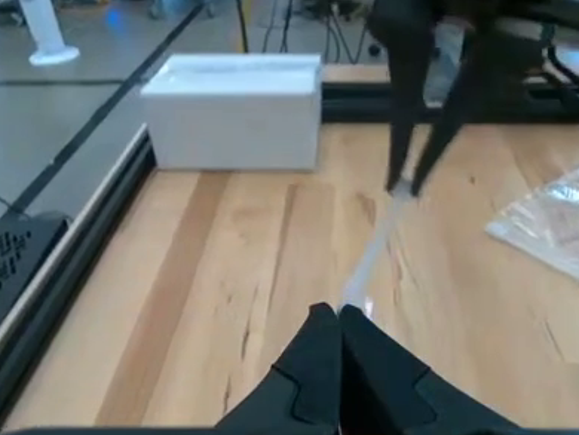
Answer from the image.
The white box at [233, 110] is approximately 159 mm in width.
The z-distance from the camera to the white box at [233, 110] is 428 mm.
